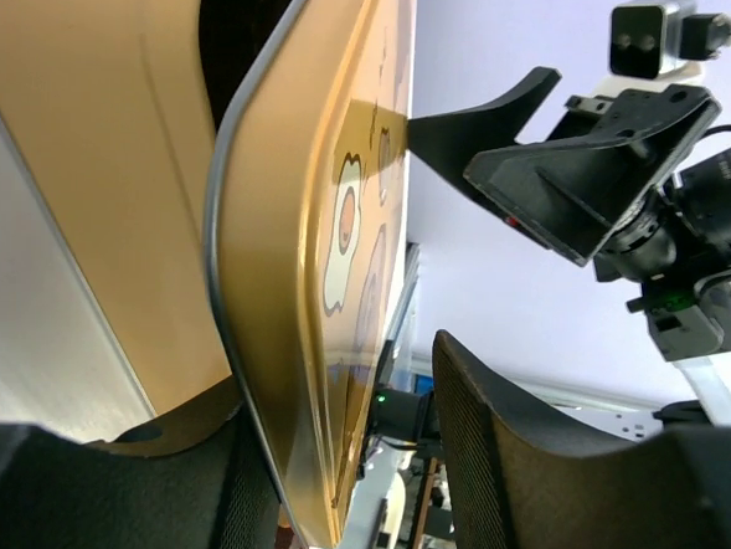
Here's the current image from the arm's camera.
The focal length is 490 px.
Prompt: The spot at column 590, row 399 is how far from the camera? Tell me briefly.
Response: The spot at column 590, row 399 appears at a camera distance of 93 centimeters.

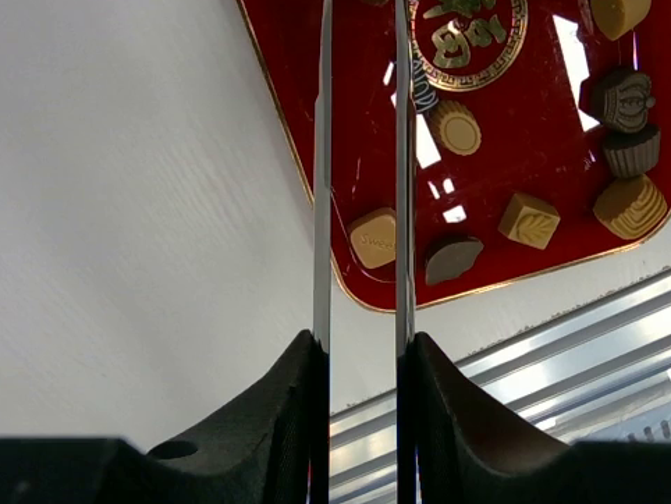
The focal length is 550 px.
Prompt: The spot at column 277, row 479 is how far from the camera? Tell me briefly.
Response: The spot at column 277, row 479 appears at a camera distance of 7 centimeters.

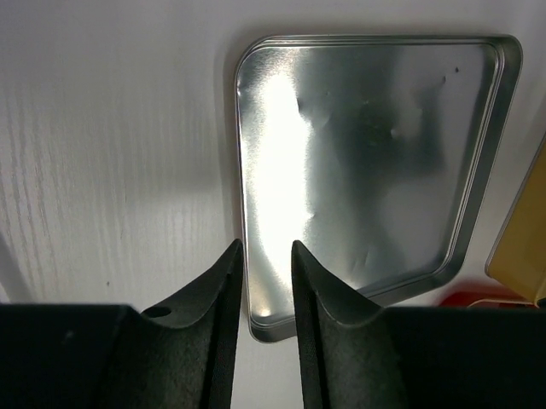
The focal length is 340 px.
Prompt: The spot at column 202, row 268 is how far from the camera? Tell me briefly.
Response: The spot at column 202, row 268 appears at a camera distance of 19 centimeters.

